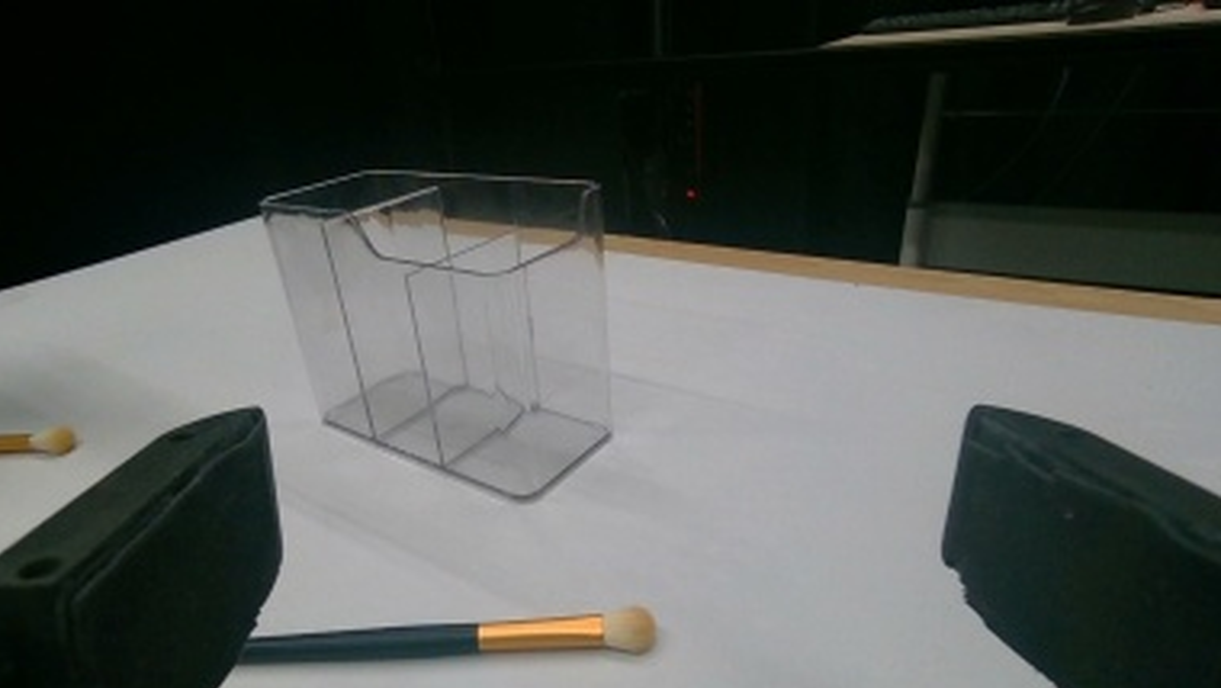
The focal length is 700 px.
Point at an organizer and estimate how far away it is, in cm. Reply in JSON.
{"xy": [496, 245], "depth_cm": 26.6}
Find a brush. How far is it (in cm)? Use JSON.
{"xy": [618, 631], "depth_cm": 18.6}
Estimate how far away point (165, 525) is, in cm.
6.4
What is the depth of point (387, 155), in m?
1.42
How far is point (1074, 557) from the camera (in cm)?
7.0
